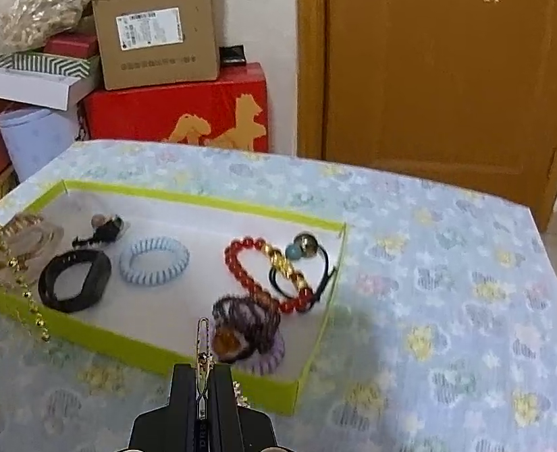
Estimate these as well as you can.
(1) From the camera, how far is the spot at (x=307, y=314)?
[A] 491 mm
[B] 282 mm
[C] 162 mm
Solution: [B] 282 mm
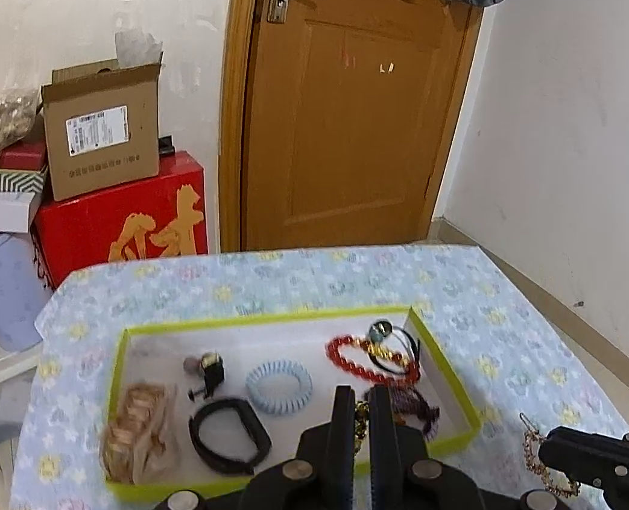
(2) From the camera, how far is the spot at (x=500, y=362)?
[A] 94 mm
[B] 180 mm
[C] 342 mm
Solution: [C] 342 mm
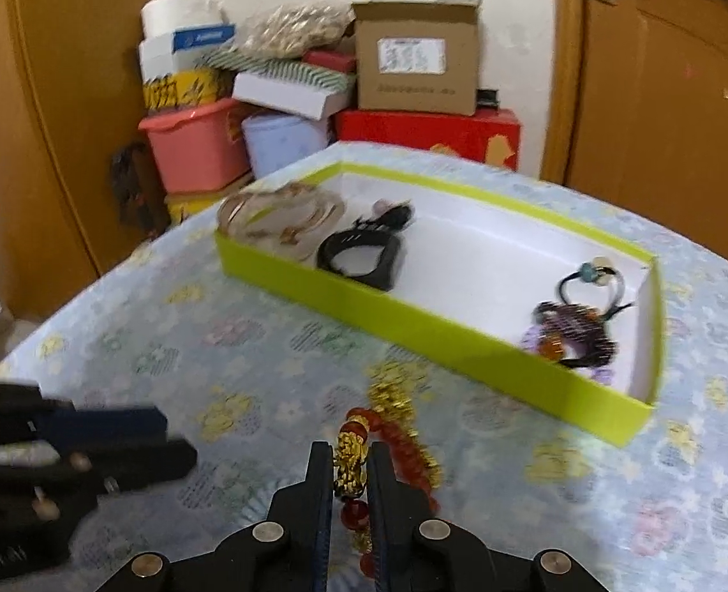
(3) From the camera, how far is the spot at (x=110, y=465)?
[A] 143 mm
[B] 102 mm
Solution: [B] 102 mm
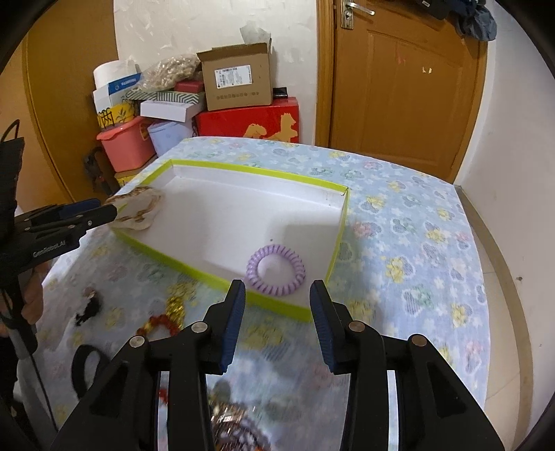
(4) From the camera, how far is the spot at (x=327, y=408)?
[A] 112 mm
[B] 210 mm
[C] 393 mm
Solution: [A] 112 mm
